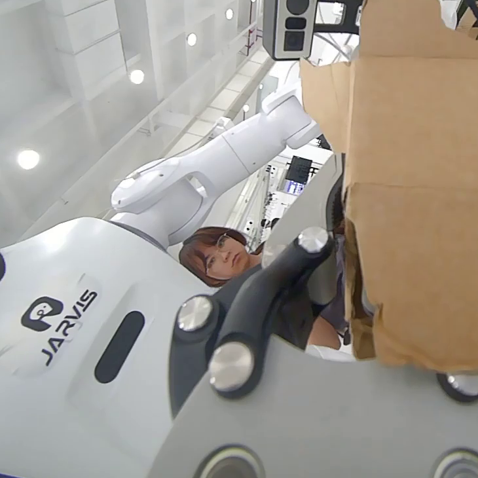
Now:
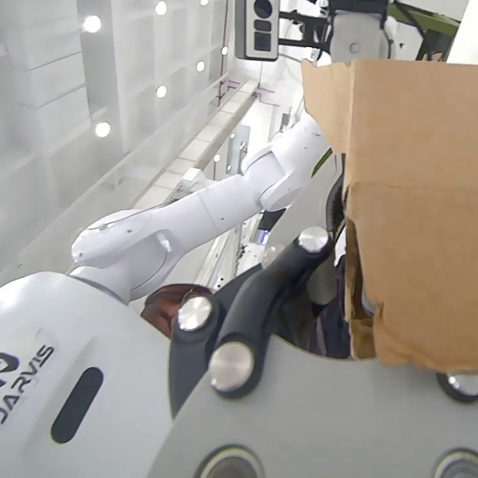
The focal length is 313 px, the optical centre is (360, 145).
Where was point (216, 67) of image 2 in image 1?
[245, 15]
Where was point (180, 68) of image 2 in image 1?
[209, 15]
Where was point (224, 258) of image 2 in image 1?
[253, 204]
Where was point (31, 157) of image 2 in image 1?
[71, 101]
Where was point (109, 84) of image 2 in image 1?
[141, 30]
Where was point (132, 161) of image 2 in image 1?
[166, 108]
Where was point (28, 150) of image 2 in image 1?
[69, 94]
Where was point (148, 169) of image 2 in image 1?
[181, 117]
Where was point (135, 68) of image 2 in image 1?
[166, 15]
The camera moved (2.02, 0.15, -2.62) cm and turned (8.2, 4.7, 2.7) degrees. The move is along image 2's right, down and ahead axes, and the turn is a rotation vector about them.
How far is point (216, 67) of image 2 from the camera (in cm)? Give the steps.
Same point in image 1: (245, 15)
Lens distortion: small
Without the rotation = (245, 15) rotated by (-8.2, -4.7, -2.7) degrees = (216, 67)
Shift in x = 216 - 216 = 0 px, too small to triangulate
Estimated depth ≈ 699.7 cm
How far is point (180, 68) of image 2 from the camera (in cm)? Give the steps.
Same point in image 1: (209, 15)
Lens distortion: small
Without the rotation = (209, 15) rotated by (-8.2, -4.7, -2.7) degrees = (179, 68)
Shift in x = 179 - 180 = -1 px, too small to triangulate
Estimated depth ≈ 590.4 cm
